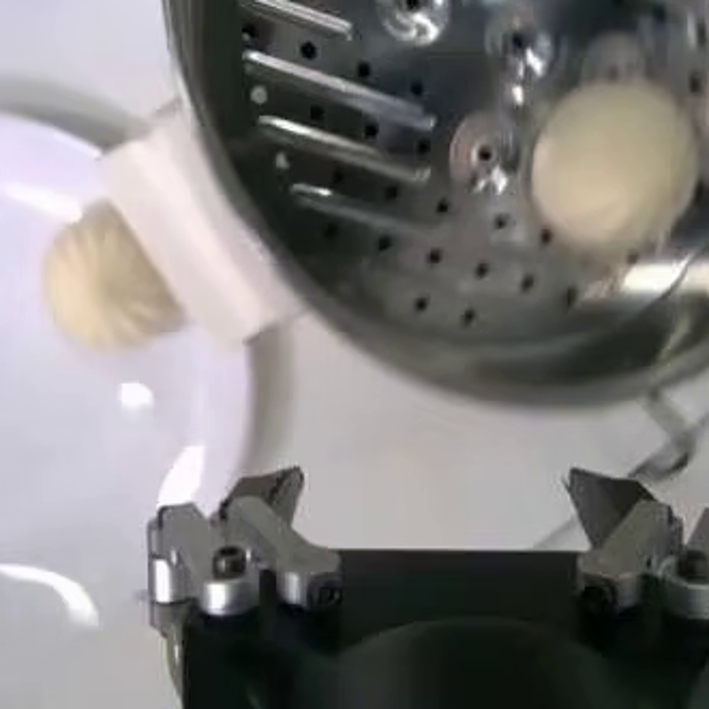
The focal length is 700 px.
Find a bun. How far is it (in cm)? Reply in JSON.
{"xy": [615, 163], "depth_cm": 29.4}
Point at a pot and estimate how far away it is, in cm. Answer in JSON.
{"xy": [356, 245], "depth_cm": 31.4}
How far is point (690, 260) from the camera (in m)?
0.33
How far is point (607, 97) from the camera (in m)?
0.30
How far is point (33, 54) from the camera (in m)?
0.40
